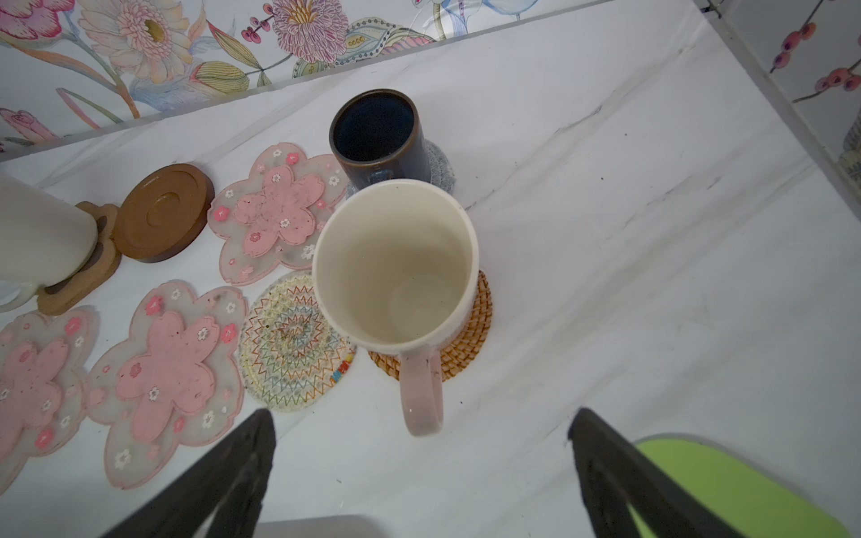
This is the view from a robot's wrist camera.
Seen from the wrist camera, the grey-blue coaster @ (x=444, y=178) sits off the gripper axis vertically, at 2.1 cm up.
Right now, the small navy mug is 20.1 cm from the gripper tips.
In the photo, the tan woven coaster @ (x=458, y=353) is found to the right of the gripper.
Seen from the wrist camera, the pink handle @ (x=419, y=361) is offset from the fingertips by 0.2 cm to the right.
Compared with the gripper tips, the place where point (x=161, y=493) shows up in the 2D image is lower.
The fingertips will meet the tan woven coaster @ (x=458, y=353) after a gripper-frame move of 3.1 cm to the right, 7.3 cm down and 10.4 cm forward.
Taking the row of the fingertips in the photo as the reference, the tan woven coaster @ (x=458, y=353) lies above it.
